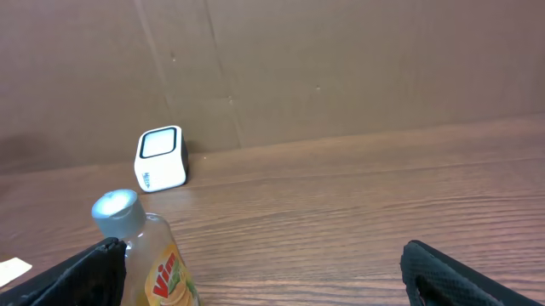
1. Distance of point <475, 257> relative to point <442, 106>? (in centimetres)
36.9cm
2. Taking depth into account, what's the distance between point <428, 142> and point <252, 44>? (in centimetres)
39.3cm
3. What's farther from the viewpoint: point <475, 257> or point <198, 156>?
Point <198, 156>
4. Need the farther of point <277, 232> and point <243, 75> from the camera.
Point <243, 75>
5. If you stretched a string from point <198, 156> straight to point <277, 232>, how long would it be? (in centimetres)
34.4cm
